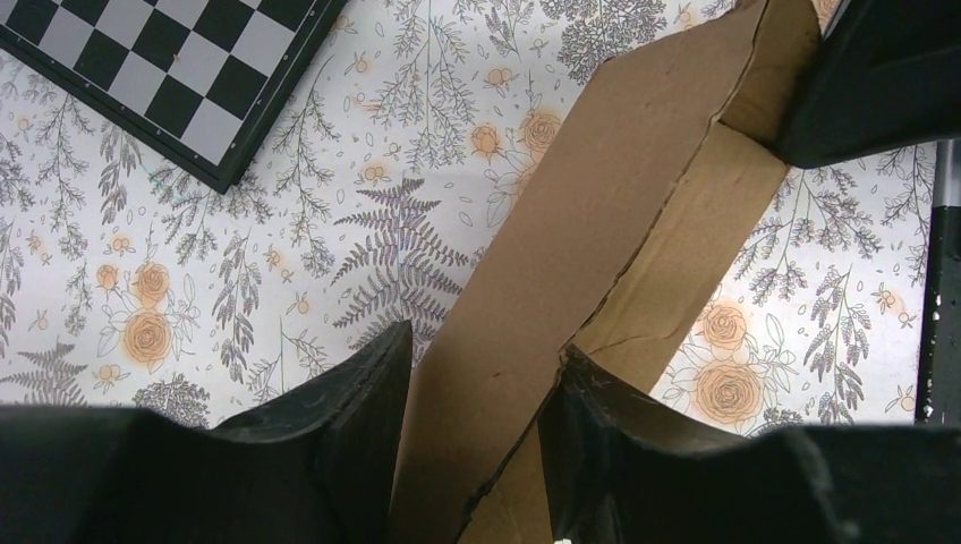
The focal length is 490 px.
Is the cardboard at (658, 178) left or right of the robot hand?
Right.
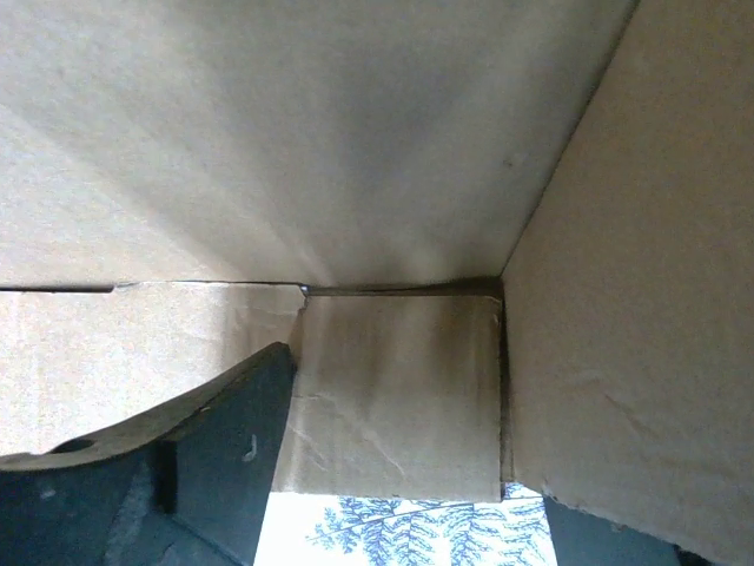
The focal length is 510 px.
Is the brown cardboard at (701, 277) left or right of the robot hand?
Right.
